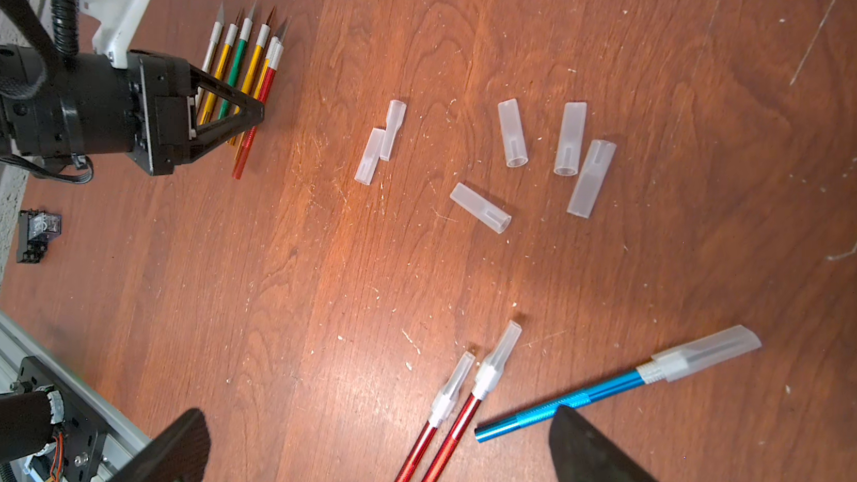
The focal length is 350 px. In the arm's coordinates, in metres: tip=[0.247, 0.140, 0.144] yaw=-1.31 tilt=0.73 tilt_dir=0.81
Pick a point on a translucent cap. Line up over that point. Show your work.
Translucent cap: pixel (491, 370)
Where the gripper would land: (475, 348)
Gap right in the image ≈ 0.011 m
Gap up in the image ≈ -0.010 m
Image right, in the arm's axes = (cos(yaw), sin(yaw)) = (cos(-1.31), sin(-1.31)) = (0.258, -0.966)
Image up, in the arm's axes = (-sin(yaw), cos(yaw)) = (0.966, 0.258)
Move = gap right · image right + gap up · image up = 0.011 · (0.258, -0.966) + (-0.010) · (0.966, 0.258) = (-0.007, -0.013) m
Target = tip + move = (0.247, 0.140) + (-0.007, -0.013) = (0.240, 0.127) m
Distance to move = √((-0.007)² + (-0.013)²) = 0.015 m
Lined up before moving (within 0.02 m)? 0.015 < 0.02, so yes
